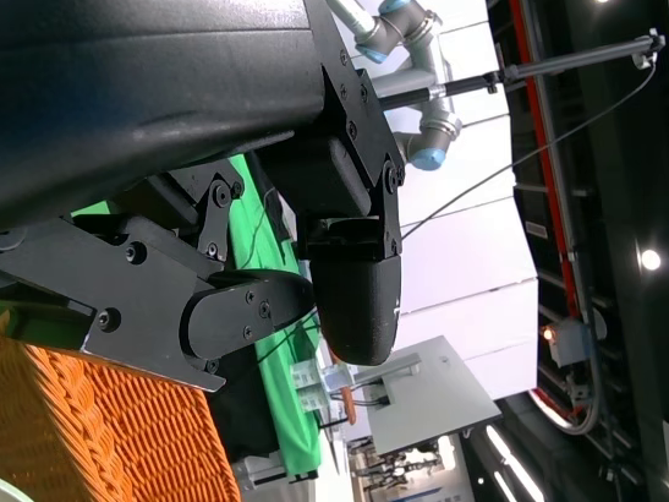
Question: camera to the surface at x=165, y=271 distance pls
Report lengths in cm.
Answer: 11.4 centimetres

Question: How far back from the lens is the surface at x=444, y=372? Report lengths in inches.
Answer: 60.1 inches

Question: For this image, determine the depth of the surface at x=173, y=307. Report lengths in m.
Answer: 0.118 metres

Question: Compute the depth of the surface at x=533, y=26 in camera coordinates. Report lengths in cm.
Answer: 315.3 centimetres

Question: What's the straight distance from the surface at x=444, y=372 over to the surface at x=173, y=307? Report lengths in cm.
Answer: 151.0 centimetres

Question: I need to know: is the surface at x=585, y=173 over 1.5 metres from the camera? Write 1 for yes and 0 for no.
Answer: 1

